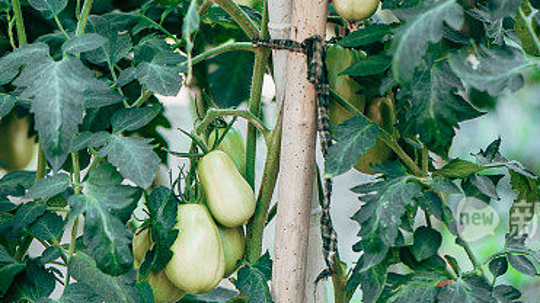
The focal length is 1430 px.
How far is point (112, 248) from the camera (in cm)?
84.5
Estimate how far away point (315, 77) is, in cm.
93.4
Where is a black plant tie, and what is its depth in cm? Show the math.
Location: (323, 128)
Edge pixels: (306, 38), (332, 274)
Span in pixels = √((332 − 306)² + (274 − 38)²) = 237 px
Physical span ≈ 15.5 cm
Distance from the camera = focal length × physical span / span in pixels = 1430 × 15.5 / 237 = 93.5 cm
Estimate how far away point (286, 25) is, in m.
0.96
